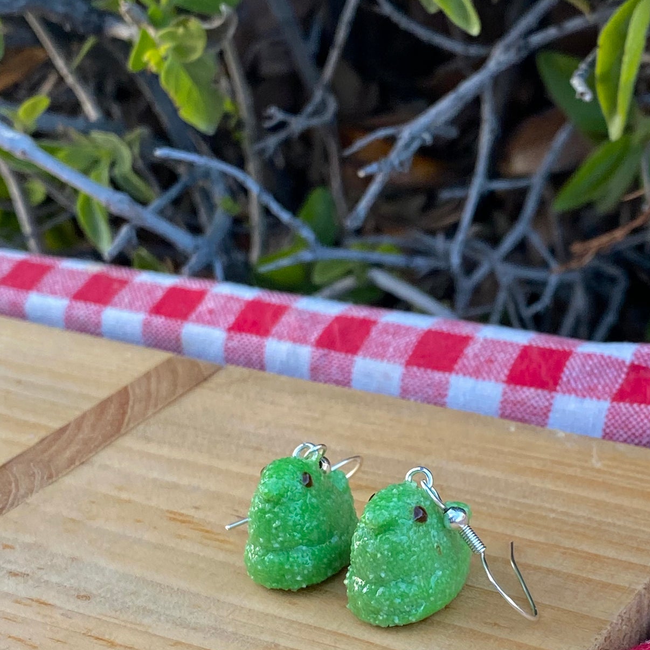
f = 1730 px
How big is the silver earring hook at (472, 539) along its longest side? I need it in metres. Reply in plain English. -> Measured end to end, the silver earring hook at (472, 539) is approximately 0.03 m.
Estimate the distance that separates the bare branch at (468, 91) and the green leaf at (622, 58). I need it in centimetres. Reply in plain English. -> Between the bare branch at (468, 91) and the green leaf at (622, 58), the distance is 6 cm.
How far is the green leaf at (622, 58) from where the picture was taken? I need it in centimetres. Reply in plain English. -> In this image, the depth of the green leaf at (622, 58) is roughly 31 cm.
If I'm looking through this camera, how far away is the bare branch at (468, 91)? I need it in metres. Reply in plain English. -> The camera is separated from the bare branch at (468, 91) by 0.36 m.
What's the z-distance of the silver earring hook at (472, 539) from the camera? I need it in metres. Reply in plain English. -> Relative to the camera, the silver earring hook at (472, 539) sits at a depth of 0.25 m.
